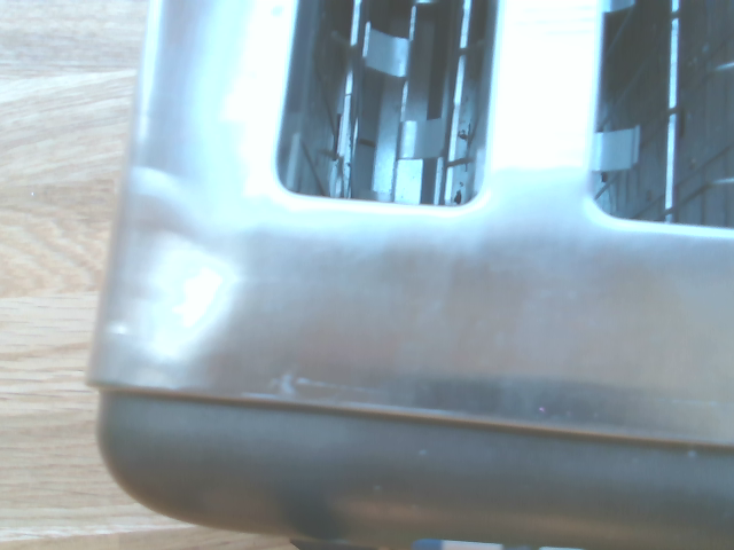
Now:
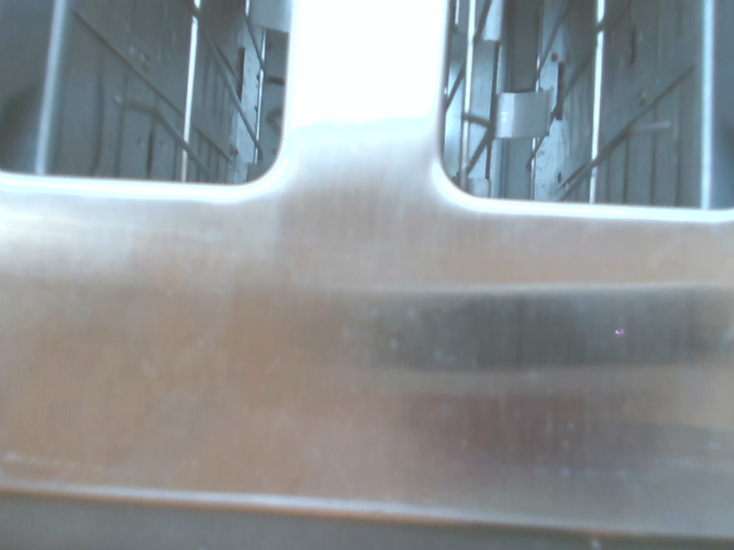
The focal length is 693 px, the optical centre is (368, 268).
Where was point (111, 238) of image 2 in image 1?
[370, 239]
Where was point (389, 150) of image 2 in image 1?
[556, 186]
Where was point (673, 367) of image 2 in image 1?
out of view
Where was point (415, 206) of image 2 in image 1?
[574, 224]
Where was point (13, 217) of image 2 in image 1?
[304, 223]
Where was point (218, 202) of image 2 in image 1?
[441, 217]
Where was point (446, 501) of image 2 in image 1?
[597, 420]
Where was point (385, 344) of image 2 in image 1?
[555, 314]
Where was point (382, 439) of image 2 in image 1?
[553, 377]
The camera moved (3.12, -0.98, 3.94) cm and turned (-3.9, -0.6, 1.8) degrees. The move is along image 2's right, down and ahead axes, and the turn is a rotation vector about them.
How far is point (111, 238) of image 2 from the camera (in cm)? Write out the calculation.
Same point in image 1: (370, 239)
Lens distortion: small
Without the rotation = (370, 239) rotated by (3.9, 0.6, -1.8) degrees = (376, 191)
Parallax in x = 376 - 111 = 265 px
Pixels from centre = 376 - 368 = 8 px
Depth = (focal length × move right - pixels from centre × move ahead) / parallax = (693 × 3.12 - 8 × 3.94) / 265 = (2162.16 - 31.52) / 265 = 2130.64 / 265 = 8.0 cm
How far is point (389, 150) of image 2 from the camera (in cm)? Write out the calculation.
Same point in image 1: (556, 186)
Lens distortion: small
Without the rotation = (556, 186) rotated by (3.9, 0.6, -1.8) degrees = (562, 131)
Parallax in x = 562 - 389 = 173 px
Pixels from centre = 562 - 368 = 194 px
Depth = (focal length × move right - pixels from centre × move ahead) / parallax = (693 × 3.12 - 194 × 3.94) / 173 = (2162.16 - 764.36) / 173 = 1397.8 / 173 = 8.1 cm
